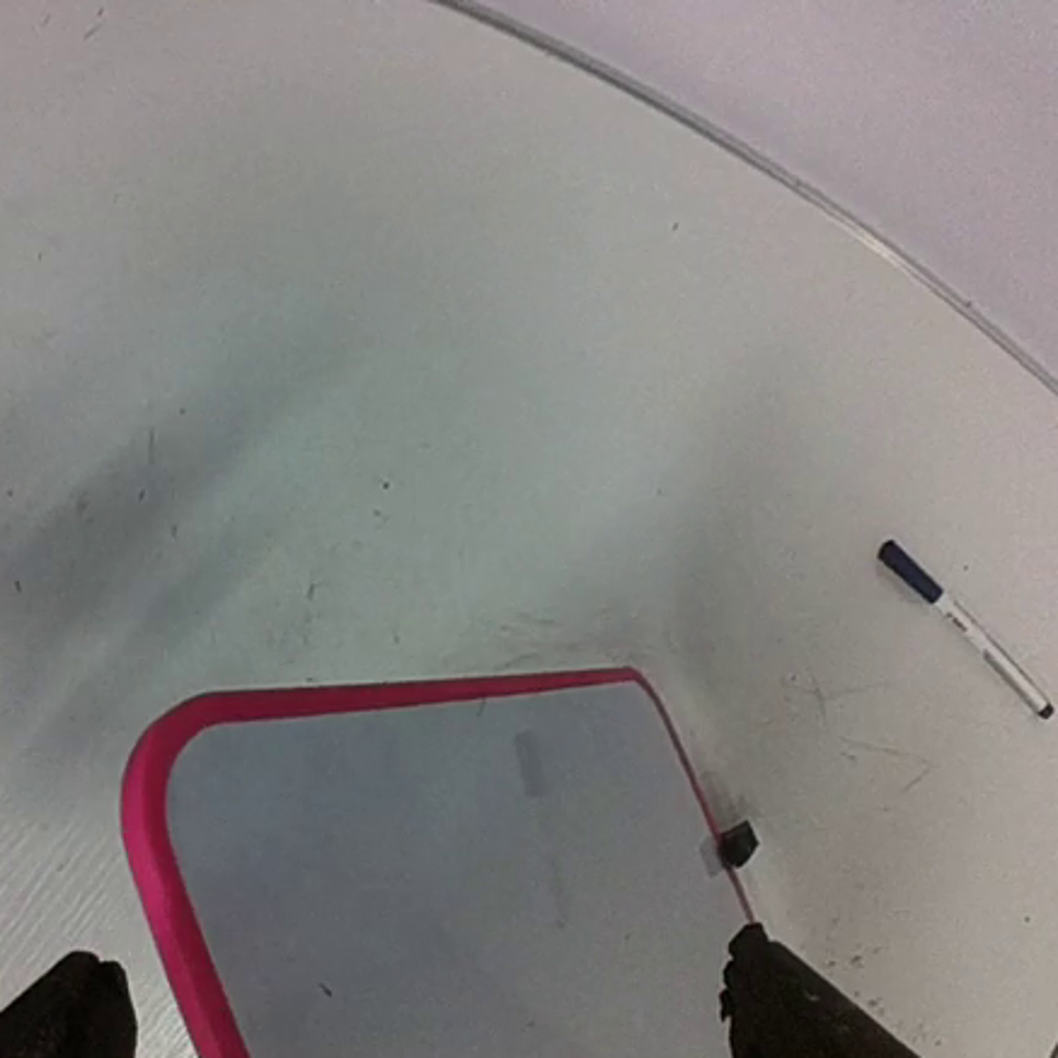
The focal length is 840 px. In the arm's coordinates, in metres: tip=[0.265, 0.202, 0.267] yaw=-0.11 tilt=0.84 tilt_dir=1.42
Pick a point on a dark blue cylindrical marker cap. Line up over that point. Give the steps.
Dark blue cylindrical marker cap: at (892, 555)
Going straight down, the gripper lands at: (421, 964)
Offset right in the picture ≈ 0.262 m
Offset up in the picture ≈ 0.172 m
Picture right, in the arm's axes = (cos(yaw), sin(yaw)) = (cos(-0.11), sin(-0.11)) = (0.994, -0.110)
Picture up, in the arm's axes = (-sin(yaw), cos(yaw)) = (0.110, 0.994)
Move = offset right · picture right + offset up · picture up = 0.262 · (0.994, -0.110) + 0.172 · (0.110, 0.994) = (0.279, 0.142) m
New position = tip + move = (0.265, 0.202) + (0.279, 0.142) = (0.544, 0.344) m
Length of the move = √(0.279² + 0.142²) = 0.313 m
Already lined up (within 0.02 m)? 0.313 ≥ 0.02, so no
